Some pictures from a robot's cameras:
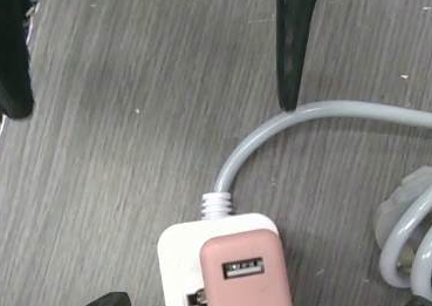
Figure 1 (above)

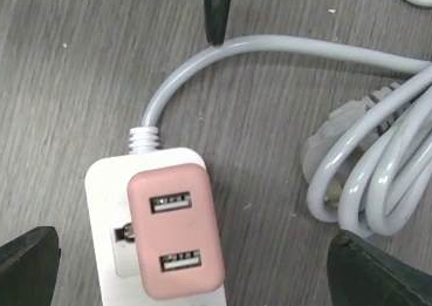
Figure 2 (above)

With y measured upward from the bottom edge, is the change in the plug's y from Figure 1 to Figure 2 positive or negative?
positive

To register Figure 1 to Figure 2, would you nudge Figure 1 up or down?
up

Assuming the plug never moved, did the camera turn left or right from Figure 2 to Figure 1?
left

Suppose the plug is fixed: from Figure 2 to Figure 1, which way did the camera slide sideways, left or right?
left

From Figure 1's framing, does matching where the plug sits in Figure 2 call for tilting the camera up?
no

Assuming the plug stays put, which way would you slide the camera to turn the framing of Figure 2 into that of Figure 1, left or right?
left

